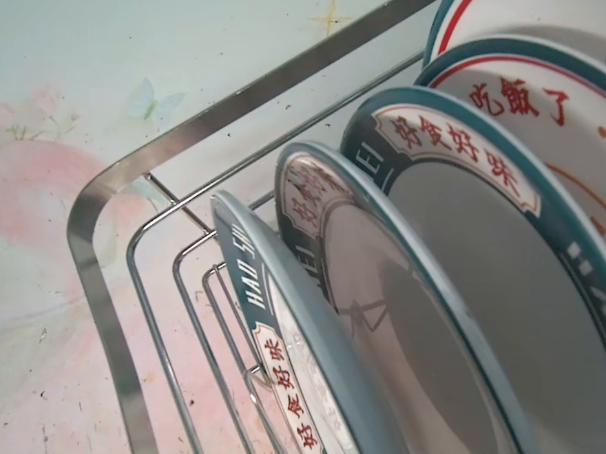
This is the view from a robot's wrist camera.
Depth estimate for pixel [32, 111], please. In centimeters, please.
41.7

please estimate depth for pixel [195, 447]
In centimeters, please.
28.3

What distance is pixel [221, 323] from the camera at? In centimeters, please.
30.5

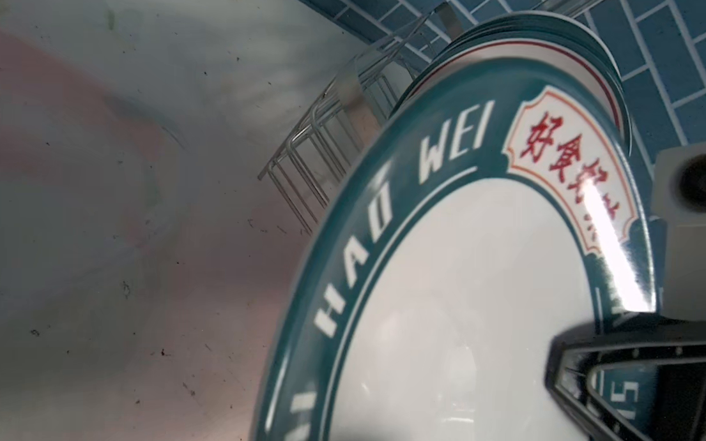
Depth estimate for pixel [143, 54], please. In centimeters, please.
27.9

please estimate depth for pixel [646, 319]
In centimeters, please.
19.7

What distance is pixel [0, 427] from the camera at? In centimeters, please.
14.4

